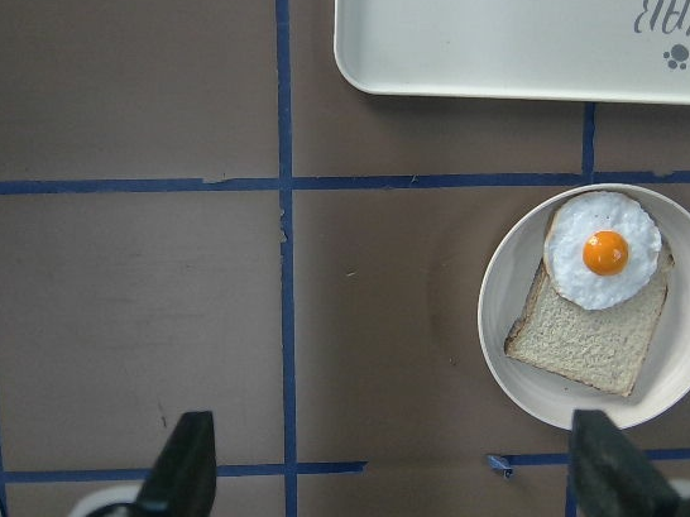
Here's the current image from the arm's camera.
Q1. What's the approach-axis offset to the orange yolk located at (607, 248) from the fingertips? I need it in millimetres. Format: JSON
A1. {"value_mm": 282}

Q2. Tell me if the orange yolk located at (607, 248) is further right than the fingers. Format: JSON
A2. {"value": true}

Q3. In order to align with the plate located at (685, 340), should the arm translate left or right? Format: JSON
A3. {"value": "right"}

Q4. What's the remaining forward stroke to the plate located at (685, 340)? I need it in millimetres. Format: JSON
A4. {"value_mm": 308}

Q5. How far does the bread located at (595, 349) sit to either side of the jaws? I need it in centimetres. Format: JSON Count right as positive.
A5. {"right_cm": 19}

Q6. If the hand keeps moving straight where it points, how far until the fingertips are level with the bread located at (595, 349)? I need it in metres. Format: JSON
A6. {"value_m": 0.30}

